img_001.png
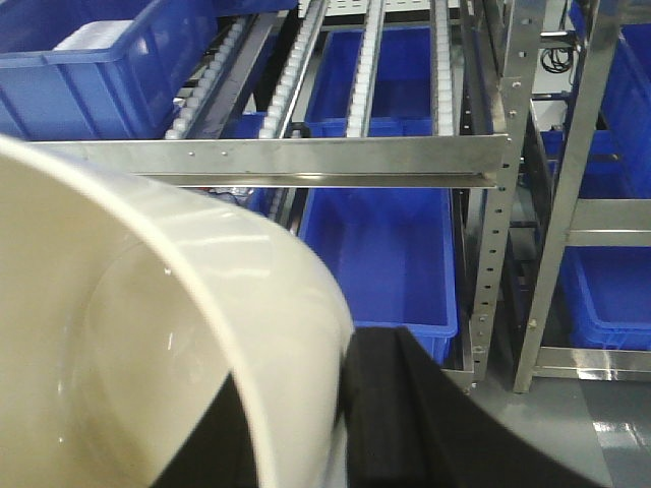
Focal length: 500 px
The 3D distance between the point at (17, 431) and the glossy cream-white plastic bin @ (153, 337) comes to 4.4cm.
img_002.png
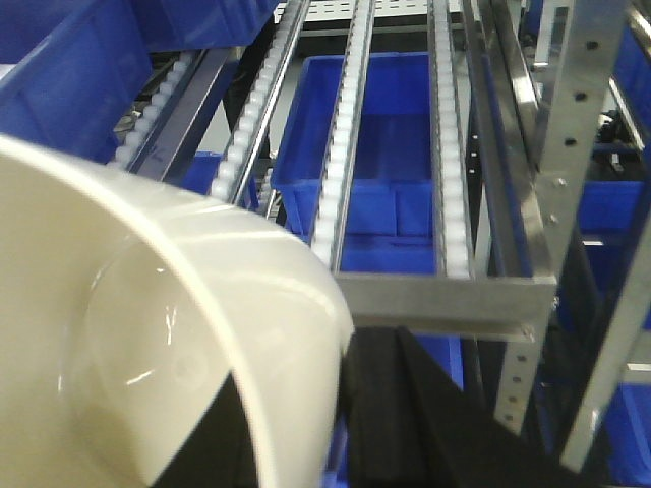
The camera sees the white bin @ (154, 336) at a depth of 15.9cm.
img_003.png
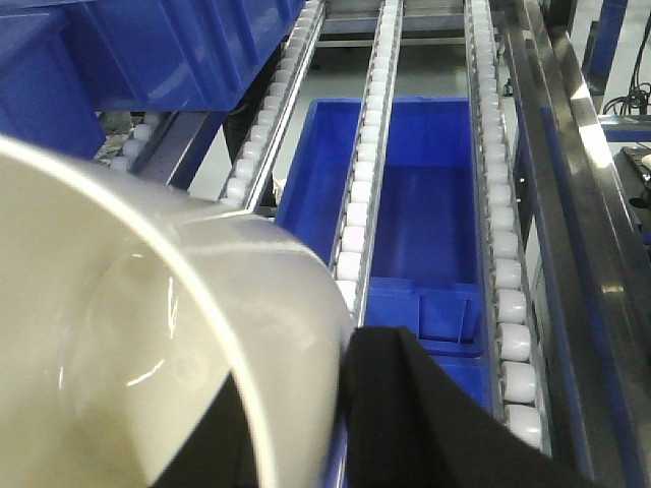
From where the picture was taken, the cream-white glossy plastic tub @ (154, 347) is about 16.0cm away.
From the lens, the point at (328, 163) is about 108.7cm away.
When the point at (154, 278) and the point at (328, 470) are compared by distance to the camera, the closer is the point at (328, 470).
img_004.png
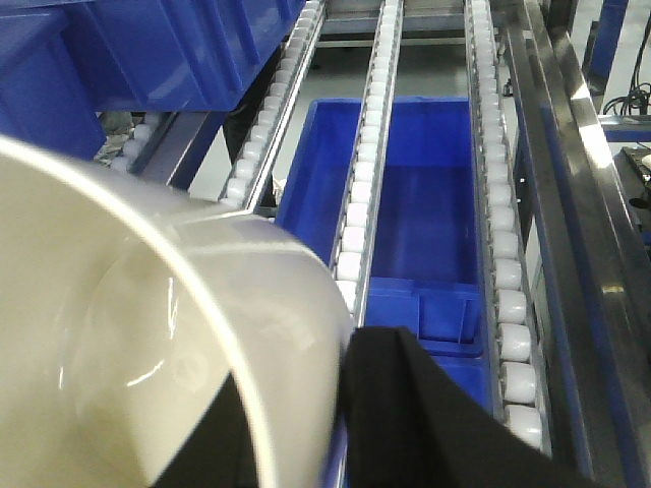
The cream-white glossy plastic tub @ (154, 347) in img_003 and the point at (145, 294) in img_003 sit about 1.7cm from each other.
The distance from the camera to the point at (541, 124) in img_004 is 60.6cm.
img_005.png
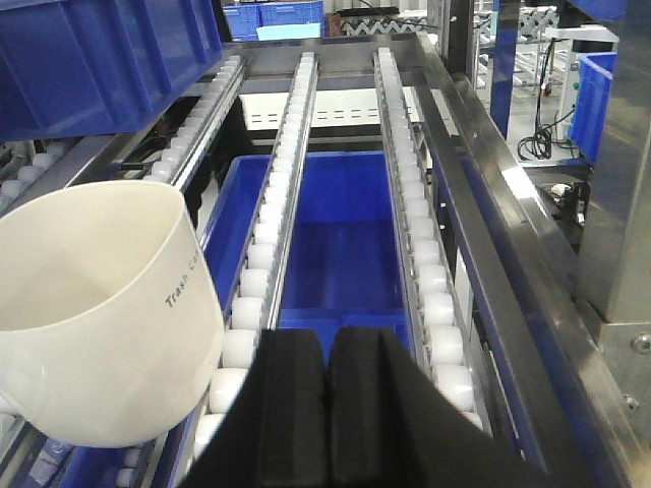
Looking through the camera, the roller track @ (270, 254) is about 43.9cm away.
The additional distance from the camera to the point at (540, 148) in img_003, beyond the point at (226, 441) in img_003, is 50.4cm.
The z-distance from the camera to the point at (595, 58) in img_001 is 72.8cm.
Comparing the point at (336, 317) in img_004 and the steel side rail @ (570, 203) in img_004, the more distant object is the steel side rail @ (570, 203) in img_004.
